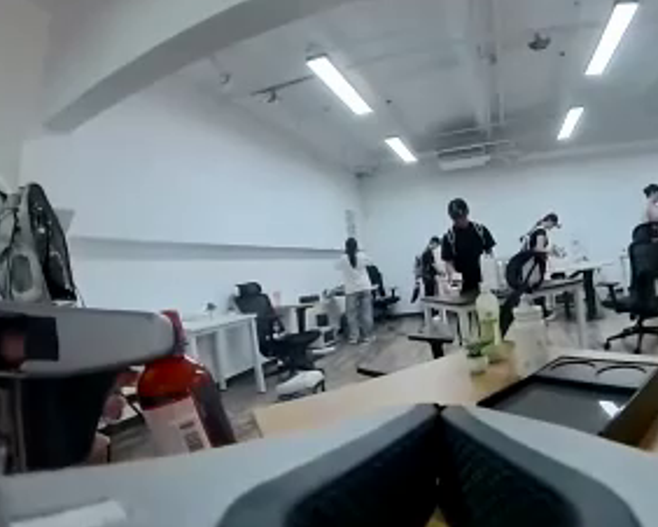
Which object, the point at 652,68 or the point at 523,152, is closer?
the point at 652,68

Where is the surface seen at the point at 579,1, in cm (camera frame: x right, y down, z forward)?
(229.5, -267.4, 233.7)

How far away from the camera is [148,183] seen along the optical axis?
3.28 meters

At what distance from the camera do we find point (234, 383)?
386.0cm

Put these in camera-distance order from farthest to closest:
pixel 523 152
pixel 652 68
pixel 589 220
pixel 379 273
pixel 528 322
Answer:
1. pixel 379 273
2. pixel 523 152
3. pixel 589 220
4. pixel 652 68
5. pixel 528 322

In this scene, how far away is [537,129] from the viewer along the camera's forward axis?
4.80 metres

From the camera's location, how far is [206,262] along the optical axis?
3.79 m

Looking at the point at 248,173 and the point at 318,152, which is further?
the point at 318,152

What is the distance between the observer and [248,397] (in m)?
3.29

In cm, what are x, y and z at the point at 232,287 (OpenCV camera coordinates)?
(-106.3, 26.8, 403.4)

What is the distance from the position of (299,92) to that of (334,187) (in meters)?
2.04

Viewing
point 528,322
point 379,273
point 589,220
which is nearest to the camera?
point 528,322

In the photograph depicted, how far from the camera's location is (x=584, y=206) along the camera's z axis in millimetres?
4445

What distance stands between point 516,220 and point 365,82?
124.31 inches

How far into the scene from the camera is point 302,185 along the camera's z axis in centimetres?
528.8

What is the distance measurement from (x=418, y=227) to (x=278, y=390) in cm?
384.9

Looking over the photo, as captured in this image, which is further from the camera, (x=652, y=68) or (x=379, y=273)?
(x=379, y=273)

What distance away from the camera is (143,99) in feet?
10.61

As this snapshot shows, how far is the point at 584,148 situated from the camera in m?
4.44

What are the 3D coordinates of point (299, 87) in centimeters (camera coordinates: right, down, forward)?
(-43.7, -209.6, 409.1)

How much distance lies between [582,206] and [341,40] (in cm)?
427.8

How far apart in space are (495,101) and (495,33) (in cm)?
163.9

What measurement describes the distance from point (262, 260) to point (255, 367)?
143.9 cm
